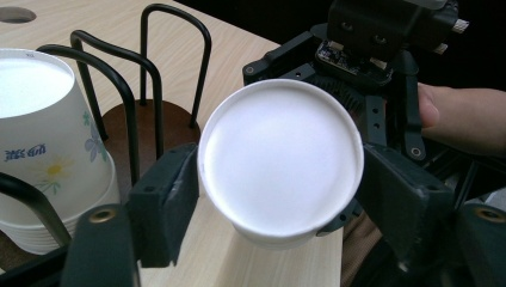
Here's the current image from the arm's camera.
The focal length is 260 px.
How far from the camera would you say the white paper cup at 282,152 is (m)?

0.086 metres

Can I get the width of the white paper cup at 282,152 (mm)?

51 millimetres

